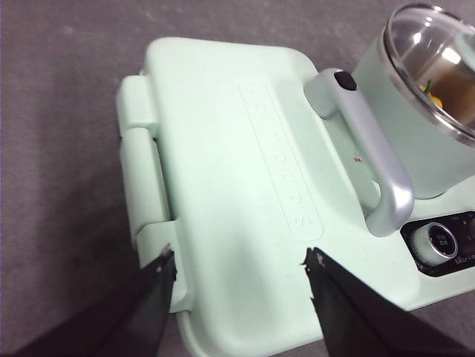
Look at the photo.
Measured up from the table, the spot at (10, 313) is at 0.0 in.
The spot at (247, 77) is 3.5 in above the table.
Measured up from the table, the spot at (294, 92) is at 3.5 in.
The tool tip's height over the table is 6.7 in.
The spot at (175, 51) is 3.5 in above the table.
